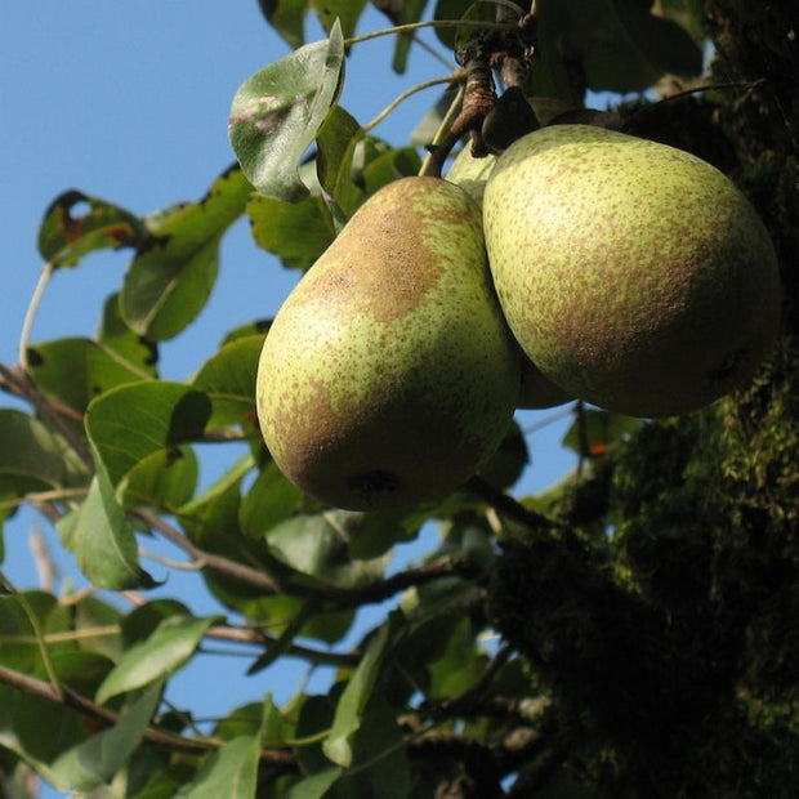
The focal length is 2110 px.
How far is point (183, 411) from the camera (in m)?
0.704
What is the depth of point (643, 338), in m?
0.507
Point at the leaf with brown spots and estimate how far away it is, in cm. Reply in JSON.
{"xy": [285, 115], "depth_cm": 55.5}
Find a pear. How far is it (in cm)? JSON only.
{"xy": [391, 356], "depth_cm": 51.6}
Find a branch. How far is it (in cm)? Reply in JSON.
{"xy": [316, 590], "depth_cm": 77.7}
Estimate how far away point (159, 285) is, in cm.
82.1
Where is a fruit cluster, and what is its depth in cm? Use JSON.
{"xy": [512, 311], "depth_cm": 53.1}
